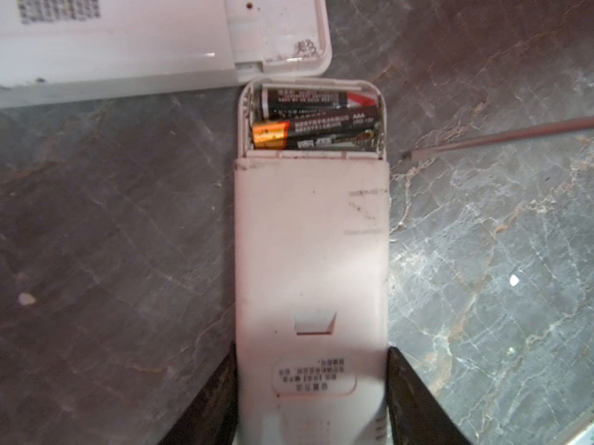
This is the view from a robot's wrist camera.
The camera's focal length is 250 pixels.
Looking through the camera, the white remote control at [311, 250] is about 3 in away.
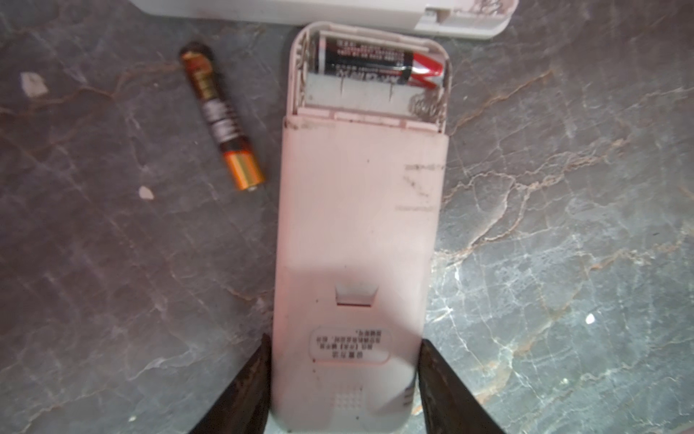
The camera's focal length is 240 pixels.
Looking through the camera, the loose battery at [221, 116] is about 3 in away.
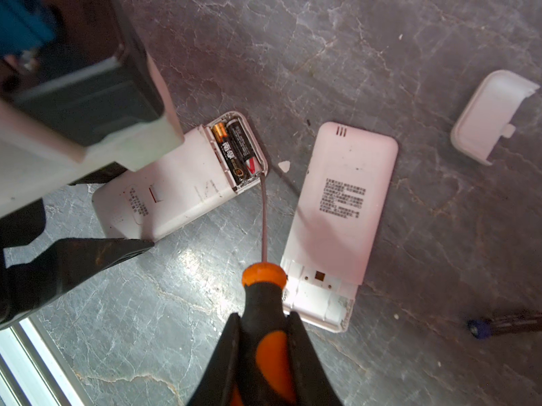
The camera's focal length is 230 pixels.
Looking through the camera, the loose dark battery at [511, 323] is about 6 in away.
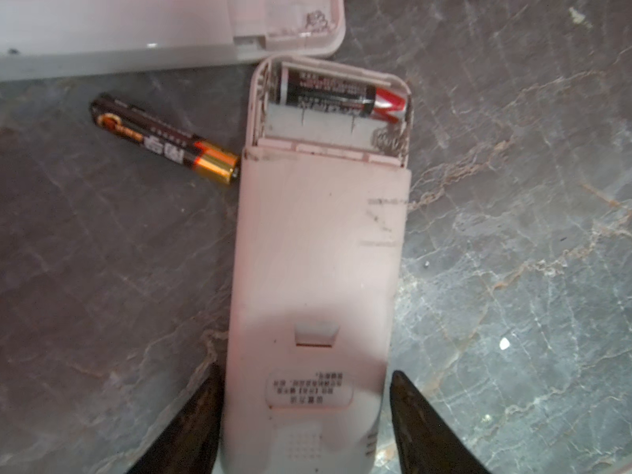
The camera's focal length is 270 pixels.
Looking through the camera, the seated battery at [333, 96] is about 3 in away.
